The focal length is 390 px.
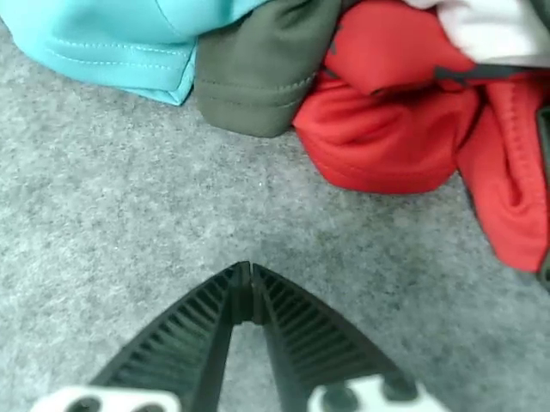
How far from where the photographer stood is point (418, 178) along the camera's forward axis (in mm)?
145

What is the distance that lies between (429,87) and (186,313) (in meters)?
0.109

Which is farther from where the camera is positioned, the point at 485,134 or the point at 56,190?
the point at 56,190

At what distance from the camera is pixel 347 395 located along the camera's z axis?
7.4 cm

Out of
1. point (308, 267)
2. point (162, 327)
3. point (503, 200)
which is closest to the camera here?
point (162, 327)

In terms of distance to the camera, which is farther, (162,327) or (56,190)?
(56,190)

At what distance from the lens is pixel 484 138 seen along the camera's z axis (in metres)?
0.137

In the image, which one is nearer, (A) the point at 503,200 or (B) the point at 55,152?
(A) the point at 503,200

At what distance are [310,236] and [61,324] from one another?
0.330 feet

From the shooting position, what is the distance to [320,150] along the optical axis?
143 mm

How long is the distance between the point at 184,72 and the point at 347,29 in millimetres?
73

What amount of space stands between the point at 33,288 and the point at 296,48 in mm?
133

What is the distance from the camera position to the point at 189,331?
0.095 meters

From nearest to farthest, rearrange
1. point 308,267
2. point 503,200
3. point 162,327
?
point 162,327 < point 503,200 < point 308,267

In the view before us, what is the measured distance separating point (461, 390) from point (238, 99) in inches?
5.11

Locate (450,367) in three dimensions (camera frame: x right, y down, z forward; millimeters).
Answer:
(63, 57, 138)

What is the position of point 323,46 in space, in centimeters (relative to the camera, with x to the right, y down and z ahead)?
(1.5, -4.9, 11.8)

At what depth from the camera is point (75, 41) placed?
147mm

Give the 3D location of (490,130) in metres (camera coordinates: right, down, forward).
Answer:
(0.075, -0.027, 0.135)

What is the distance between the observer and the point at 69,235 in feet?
0.512

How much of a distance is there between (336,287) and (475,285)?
51 millimetres

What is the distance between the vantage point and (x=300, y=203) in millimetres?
155

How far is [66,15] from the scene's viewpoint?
13.8cm
